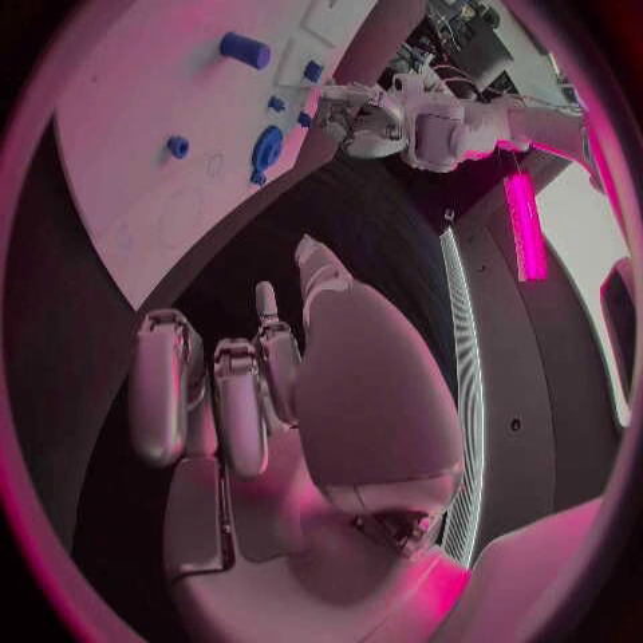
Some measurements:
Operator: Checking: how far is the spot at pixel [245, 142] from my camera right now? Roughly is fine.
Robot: 182 mm
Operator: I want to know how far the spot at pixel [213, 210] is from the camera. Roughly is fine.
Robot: 216 mm
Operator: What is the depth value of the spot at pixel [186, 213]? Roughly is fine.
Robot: 167 mm
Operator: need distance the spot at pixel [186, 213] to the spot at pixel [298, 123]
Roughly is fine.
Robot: 241 mm
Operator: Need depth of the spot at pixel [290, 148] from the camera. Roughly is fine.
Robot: 299 mm
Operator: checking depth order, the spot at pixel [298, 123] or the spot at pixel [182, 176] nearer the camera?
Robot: the spot at pixel [182, 176]
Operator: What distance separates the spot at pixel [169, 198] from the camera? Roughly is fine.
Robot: 129 mm
